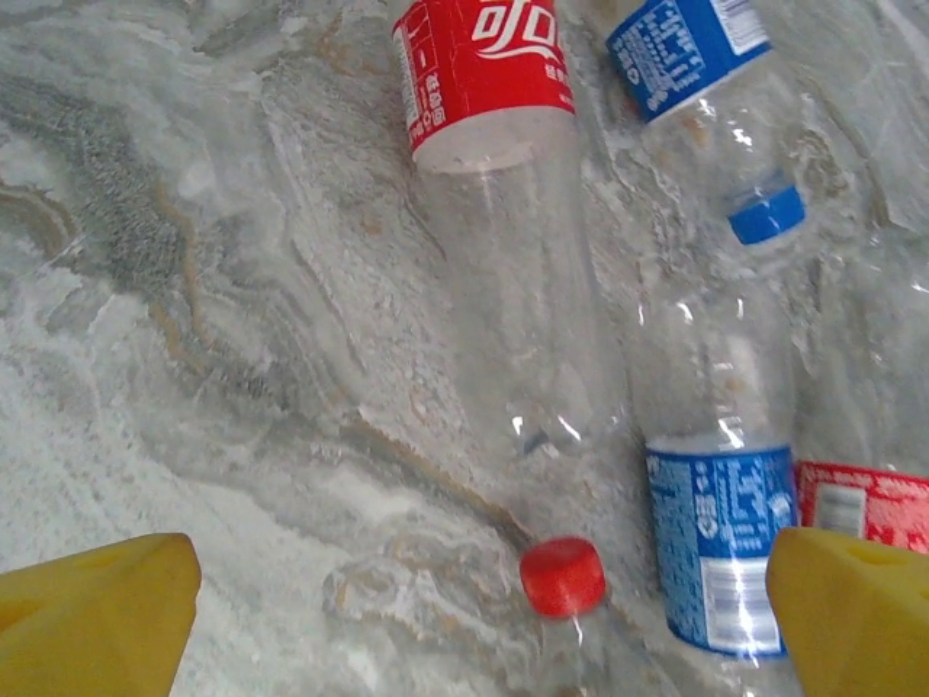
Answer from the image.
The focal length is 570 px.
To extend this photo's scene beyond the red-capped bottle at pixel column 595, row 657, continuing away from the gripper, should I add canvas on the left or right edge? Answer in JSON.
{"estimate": "right"}
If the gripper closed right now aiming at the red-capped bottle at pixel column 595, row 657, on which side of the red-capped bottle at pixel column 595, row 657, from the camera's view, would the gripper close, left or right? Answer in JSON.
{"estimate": "left"}
